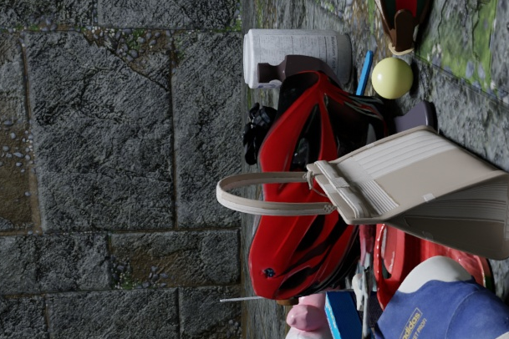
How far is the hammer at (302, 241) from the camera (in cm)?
99.0
